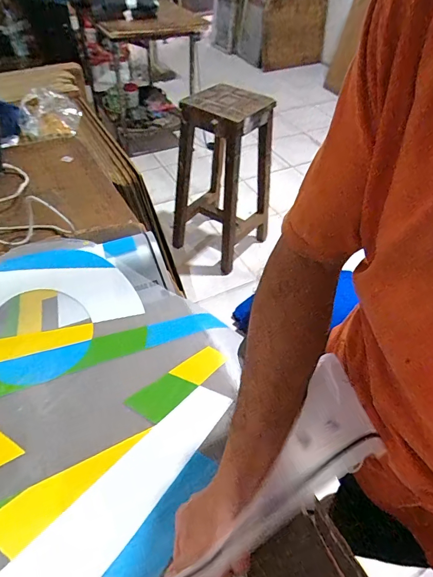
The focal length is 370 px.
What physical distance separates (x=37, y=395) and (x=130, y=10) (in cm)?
238.3

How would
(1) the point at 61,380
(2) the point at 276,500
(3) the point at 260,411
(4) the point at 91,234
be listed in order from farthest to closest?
(4) the point at 91,234, (1) the point at 61,380, (3) the point at 260,411, (2) the point at 276,500

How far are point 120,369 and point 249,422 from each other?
289mm

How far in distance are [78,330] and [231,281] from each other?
1.24 metres

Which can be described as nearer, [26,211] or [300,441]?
[300,441]

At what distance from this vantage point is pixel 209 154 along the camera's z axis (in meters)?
2.76

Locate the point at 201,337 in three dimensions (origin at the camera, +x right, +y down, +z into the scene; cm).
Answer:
(-2.5, 8.2, 62.4)

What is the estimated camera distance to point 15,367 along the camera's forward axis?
580 mm

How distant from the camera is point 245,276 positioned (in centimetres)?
183.4

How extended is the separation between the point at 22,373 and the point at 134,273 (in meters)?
0.25

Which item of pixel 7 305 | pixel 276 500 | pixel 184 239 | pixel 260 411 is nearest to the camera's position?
pixel 276 500

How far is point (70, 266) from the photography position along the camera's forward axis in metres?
0.67

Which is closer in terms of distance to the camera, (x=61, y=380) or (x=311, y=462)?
(x=311, y=462)

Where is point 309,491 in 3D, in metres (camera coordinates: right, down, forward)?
(0.078, 0.168, 0.306)

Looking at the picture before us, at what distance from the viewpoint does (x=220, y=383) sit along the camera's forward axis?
567 millimetres

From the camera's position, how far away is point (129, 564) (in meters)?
0.40

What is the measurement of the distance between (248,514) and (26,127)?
1.16 m

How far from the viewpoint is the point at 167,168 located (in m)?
2.51

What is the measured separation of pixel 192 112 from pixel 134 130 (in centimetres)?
124.9

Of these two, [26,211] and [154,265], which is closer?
[154,265]

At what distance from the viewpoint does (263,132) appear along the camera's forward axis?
166.0 centimetres

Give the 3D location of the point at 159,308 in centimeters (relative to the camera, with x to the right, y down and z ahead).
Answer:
(-10.3, 3.7, 66.6)

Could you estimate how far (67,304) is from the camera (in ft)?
2.12
